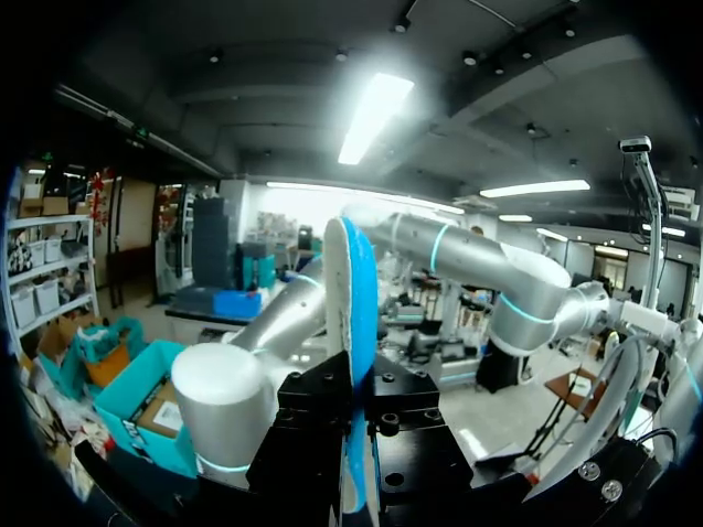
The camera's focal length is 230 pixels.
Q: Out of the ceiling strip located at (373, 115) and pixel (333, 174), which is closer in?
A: ceiling strip located at (373, 115)
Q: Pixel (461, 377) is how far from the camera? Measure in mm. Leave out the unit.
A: 1825
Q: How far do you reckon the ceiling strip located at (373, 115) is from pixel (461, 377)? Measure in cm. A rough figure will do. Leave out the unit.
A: 249
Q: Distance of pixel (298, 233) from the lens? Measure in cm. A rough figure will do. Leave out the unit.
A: 543
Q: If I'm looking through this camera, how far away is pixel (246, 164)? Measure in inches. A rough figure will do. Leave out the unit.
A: 194
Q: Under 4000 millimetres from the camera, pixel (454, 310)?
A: Yes
